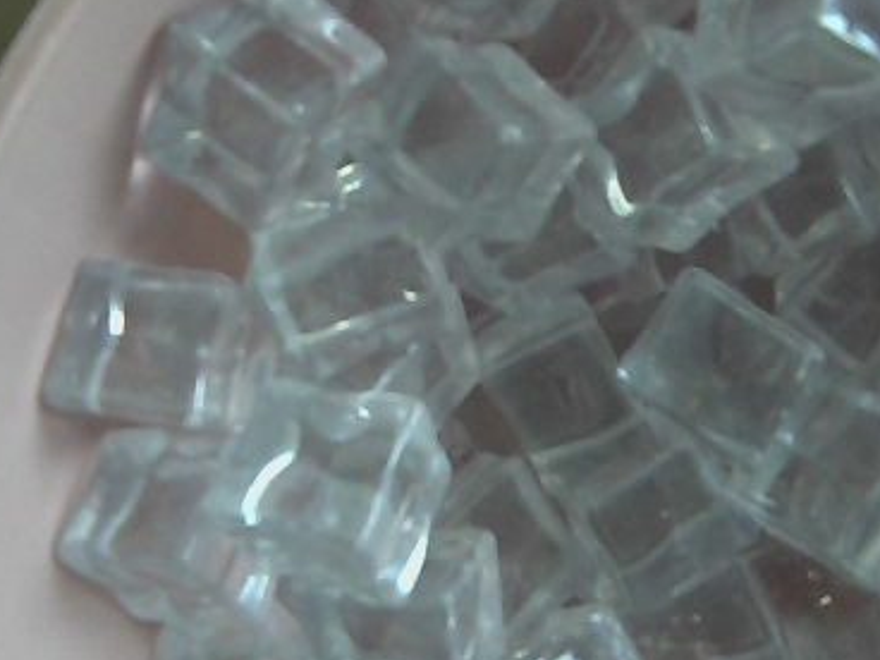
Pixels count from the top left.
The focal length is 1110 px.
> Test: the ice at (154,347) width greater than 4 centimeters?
Nope
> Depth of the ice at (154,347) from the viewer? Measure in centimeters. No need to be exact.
14 centimeters
